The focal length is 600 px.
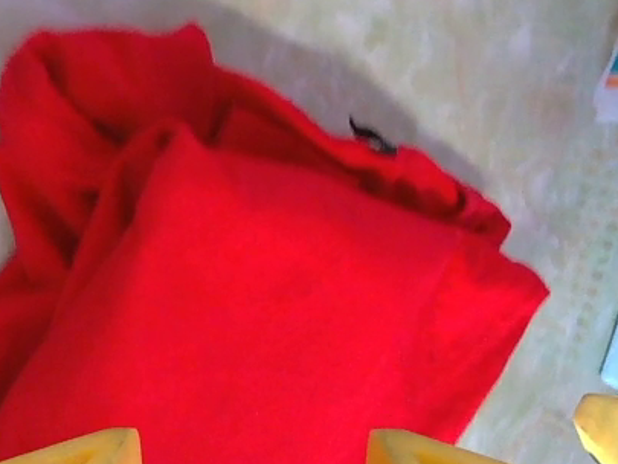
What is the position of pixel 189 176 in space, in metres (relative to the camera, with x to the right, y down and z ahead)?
(-0.029, -0.013, 0.143)

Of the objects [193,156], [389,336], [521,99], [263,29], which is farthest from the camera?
[521,99]

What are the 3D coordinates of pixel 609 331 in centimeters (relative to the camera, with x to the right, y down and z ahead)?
(25.8, 8.7, 54.5)

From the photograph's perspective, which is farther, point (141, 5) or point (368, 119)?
point (368, 119)

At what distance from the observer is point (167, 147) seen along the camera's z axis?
0.141 metres

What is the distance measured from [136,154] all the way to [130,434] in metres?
0.077

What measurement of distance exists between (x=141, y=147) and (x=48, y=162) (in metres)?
0.025

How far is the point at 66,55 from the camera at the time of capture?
0.452 feet

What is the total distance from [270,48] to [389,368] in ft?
0.411

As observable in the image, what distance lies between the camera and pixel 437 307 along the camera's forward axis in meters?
0.250

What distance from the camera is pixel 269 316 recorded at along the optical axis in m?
0.183

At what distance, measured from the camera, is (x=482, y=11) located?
284mm

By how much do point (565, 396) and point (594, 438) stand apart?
0.743 feet

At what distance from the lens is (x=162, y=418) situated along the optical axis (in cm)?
16.8

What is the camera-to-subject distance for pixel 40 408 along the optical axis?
151 millimetres

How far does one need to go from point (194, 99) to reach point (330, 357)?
3.83 inches

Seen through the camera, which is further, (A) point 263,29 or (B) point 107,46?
(A) point 263,29

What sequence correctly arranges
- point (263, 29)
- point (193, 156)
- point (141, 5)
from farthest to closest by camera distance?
point (263, 29) → point (141, 5) → point (193, 156)

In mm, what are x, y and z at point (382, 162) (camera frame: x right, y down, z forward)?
(25, -24, 215)

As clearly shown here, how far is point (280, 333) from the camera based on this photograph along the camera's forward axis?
0.617ft

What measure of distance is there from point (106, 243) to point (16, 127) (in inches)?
1.41

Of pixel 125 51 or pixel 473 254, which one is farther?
pixel 473 254

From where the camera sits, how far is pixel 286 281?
7.13 inches
